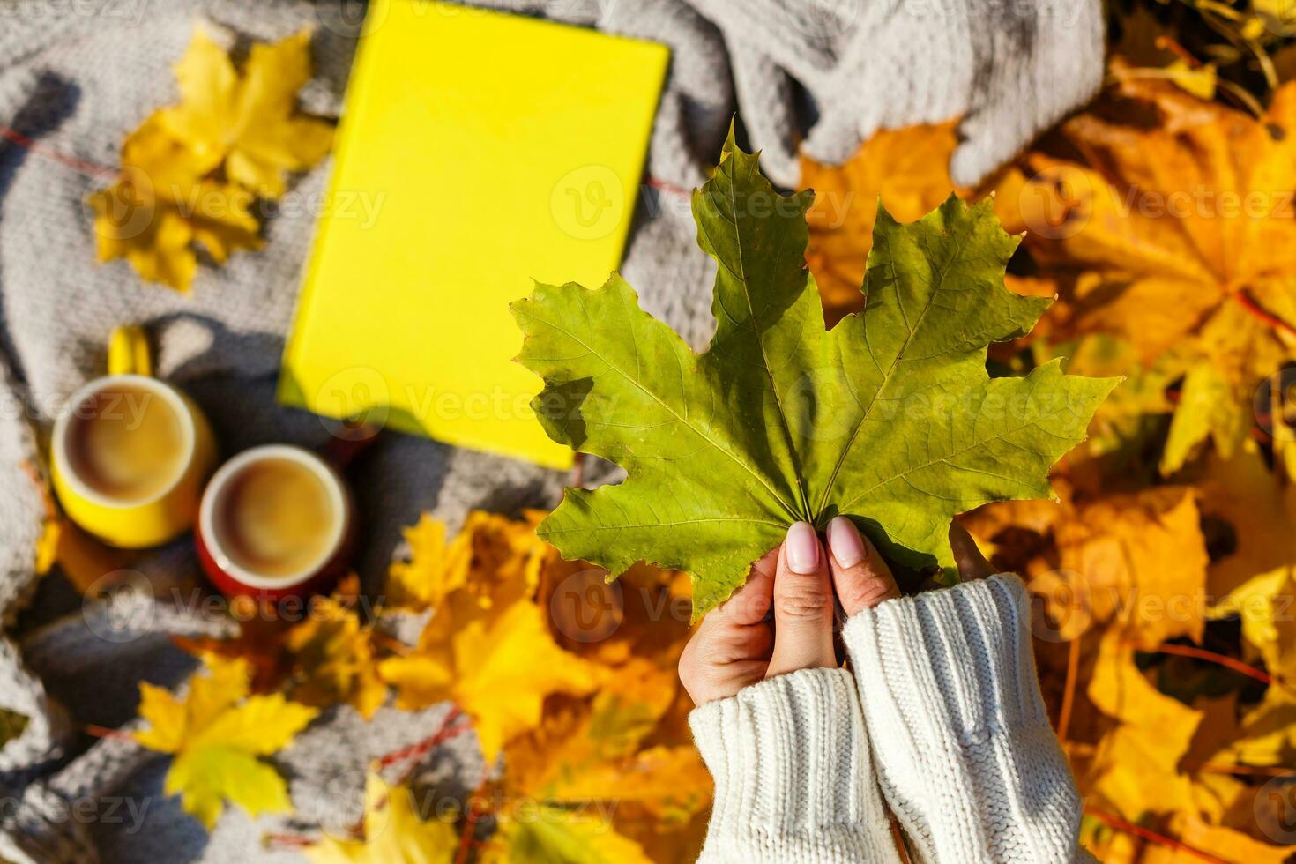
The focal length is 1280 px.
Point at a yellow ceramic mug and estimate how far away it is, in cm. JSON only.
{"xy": [156, 469], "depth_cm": 66.8}
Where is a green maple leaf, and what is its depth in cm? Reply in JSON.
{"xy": [799, 392], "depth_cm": 49.4}
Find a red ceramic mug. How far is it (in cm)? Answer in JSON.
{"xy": [275, 525], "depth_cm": 67.1}
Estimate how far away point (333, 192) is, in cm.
71.4
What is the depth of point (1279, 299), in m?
0.646
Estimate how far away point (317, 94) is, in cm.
71.8
